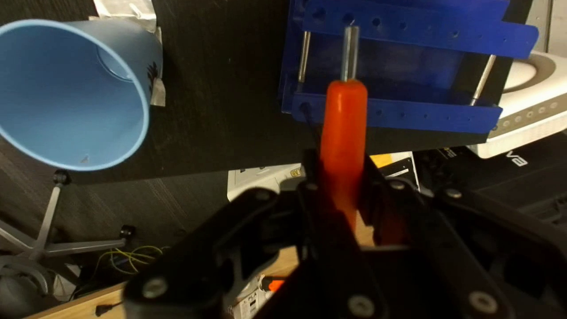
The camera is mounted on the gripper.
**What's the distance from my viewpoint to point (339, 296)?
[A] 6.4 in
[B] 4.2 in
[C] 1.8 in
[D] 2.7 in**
D

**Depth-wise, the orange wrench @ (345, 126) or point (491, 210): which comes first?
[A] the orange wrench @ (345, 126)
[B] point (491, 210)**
B

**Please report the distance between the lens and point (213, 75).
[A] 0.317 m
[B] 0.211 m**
A

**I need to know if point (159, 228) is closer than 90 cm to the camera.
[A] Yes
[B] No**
B

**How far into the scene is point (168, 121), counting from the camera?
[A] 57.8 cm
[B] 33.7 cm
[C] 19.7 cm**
B

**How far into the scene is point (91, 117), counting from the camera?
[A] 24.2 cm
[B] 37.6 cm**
A

